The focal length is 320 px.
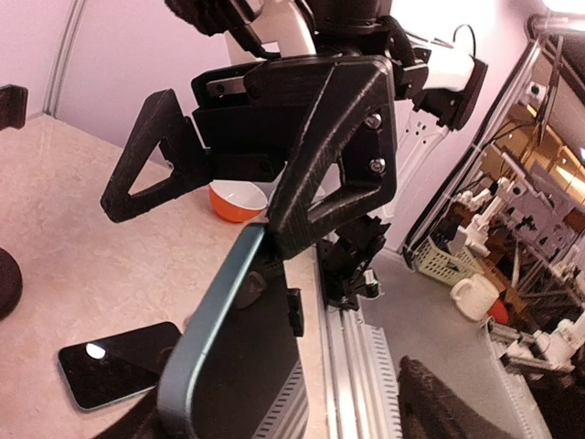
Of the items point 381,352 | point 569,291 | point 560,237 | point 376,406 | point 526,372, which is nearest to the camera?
point 376,406

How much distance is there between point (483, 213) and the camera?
50.20 inches

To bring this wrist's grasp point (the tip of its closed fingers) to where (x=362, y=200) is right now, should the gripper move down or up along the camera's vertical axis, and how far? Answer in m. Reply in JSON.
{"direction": "up", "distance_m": 0.058}

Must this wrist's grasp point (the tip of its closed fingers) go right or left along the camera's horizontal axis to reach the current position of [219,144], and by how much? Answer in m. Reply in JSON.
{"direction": "left", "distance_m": 0.046}

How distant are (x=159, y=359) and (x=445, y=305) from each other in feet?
2.235

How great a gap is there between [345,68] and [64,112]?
0.842 m

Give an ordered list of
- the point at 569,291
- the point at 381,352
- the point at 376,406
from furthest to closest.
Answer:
the point at 569,291 > the point at 381,352 > the point at 376,406

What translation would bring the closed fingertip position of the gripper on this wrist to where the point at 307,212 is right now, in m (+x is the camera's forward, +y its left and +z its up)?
(0.007, -0.003, 0.053)

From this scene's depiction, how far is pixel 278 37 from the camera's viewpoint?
0.147m

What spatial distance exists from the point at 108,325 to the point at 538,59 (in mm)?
1060

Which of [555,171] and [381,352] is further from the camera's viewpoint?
[555,171]

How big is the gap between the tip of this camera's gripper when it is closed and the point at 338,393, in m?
0.338

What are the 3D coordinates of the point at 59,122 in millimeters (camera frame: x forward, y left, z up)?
(589, 541, 227)

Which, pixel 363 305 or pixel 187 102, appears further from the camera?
pixel 187 102

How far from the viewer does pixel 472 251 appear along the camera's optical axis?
1274 mm

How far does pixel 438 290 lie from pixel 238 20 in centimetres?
82.7

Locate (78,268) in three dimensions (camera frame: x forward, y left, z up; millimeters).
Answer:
(342, 271, -61)

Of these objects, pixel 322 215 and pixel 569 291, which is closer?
pixel 322 215

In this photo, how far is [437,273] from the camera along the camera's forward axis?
80.9 centimetres

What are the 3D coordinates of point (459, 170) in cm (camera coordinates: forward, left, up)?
(73.4, -41.8, 12.5)

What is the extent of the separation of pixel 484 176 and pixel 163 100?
2.670 feet

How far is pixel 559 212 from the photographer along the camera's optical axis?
2.987 m

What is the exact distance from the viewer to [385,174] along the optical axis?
0.131 metres

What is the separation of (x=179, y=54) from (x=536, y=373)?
3.975 feet

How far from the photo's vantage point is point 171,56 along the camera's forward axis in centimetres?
61.0

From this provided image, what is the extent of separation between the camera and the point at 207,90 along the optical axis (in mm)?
176

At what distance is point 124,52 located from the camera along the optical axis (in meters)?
0.598
